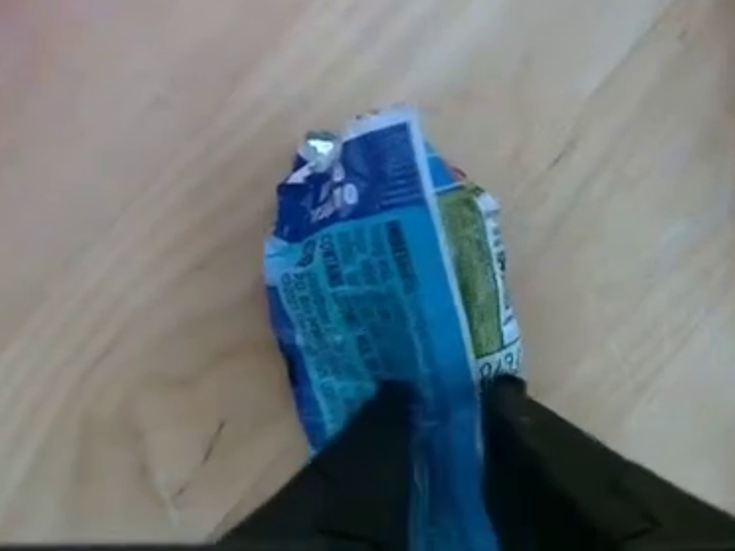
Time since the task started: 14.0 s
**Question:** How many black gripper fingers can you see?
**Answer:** You can see two black gripper fingers.

**Question:** Estimate the distance from the camera to the spot at (498,534). [m] Round it. Number only.
**Answer:** 0.09

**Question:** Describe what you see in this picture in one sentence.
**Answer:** A crumpled blue wrapper with printed text and a green patch lies on a pale wooden surface, with black gripper fingers reaching in from the bottom edge.

**Question:** Report the depth value at the spot at (646,391). [m] Round it. Number only.
**Answer:** 0.12

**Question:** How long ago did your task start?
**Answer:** 14.0 seconds ago

**Question:** Camera distance of the blue-wrapped bar @ (385,264) (m)? Round it. Number only.
**Answer:** 0.09

**Question:** how far away is the spot at (115,439) from the camera in this shot
[m] Round it. Number only.
**Answer:** 0.11

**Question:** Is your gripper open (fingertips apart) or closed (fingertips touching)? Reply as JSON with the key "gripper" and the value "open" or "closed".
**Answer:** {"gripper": "open"}

